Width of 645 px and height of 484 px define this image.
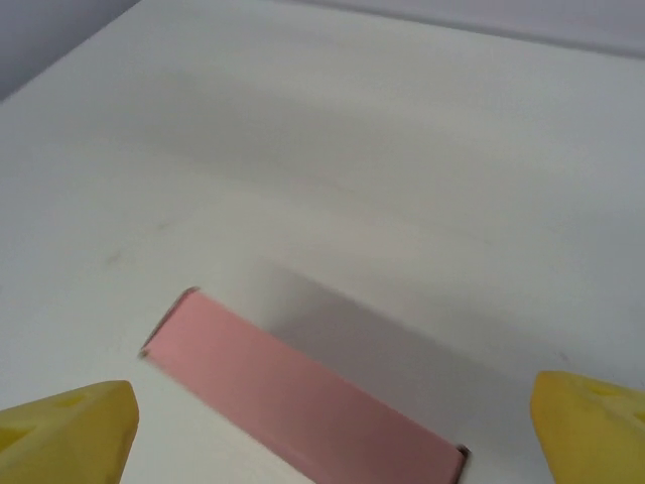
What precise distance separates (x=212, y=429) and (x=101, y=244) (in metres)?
0.210

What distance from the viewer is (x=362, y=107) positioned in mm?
411

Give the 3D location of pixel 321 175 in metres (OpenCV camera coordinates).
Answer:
(-0.002, -0.062, 0.370)

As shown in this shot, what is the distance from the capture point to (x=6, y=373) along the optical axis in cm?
31.1

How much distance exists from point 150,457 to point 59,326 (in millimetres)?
144

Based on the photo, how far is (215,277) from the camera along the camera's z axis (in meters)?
0.328

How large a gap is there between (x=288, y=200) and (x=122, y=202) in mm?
174

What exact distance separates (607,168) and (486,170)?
0.314ft

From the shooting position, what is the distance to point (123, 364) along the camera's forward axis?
0.982ft

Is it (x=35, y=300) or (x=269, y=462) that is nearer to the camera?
(x=269, y=462)

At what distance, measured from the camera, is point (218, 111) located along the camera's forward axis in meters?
0.446

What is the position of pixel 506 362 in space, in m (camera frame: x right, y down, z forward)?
(0.120, 0.080, 0.258)

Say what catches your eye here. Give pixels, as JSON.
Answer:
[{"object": "paper box", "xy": [303, 404]}]

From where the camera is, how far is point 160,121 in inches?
17.89

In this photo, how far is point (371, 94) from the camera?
0.420 m

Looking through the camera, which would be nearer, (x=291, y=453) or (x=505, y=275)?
(x=291, y=453)

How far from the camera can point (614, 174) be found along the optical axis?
12.57 inches

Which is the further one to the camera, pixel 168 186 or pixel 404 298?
pixel 168 186
